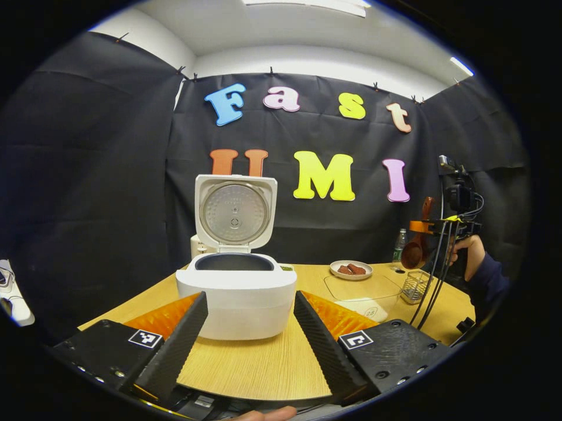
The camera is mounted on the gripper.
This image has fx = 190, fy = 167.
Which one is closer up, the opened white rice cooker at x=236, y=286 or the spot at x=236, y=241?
The opened white rice cooker at x=236, y=286.
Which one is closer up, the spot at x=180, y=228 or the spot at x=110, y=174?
The spot at x=110, y=174.
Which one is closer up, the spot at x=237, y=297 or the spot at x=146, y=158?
The spot at x=237, y=297.
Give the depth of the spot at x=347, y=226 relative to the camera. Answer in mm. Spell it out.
Nine hundred twenty-five millimetres.
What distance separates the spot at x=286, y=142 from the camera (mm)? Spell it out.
Nine hundred sixteen millimetres.
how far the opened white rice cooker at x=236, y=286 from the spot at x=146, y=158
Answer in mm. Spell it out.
Eight hundred forty-nine millimetres.
